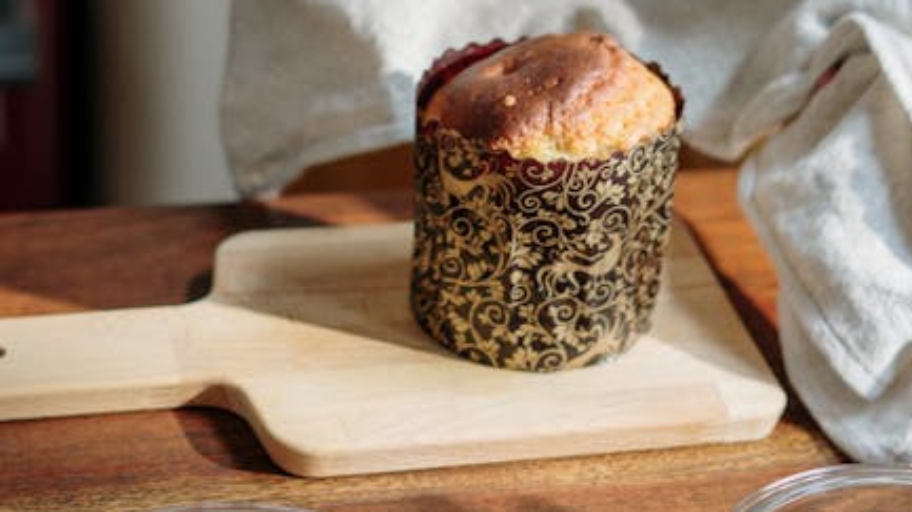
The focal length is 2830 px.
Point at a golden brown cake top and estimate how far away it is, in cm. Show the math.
Position in the image: (557, 100)
Endpoints: (426, 102), (675, 97)
Size in the image = sqrt((675 - 426)^2 + (102 - 97)^2) = 249 px
Actual size: about 8.7 cm
Distance from the camera = focal length * actual size / size in the image = 2830 * 8.7 / 249 = 98.9 cm
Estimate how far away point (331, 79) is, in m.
1.12
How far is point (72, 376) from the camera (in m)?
0.99
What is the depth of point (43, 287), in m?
1.06
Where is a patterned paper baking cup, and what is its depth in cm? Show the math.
Position in the image: (538, 245)
Endpoints: (415, 203), (656, 283)
Size in the image = sqrt((656 - 415)^2 + (283 - 203)^2) = 254 px
Actual size: about 8.9 cm
Distance from the camera = focal length * actual size / size in the image = 2830 * 8.9 / 254 = 99.2 cm
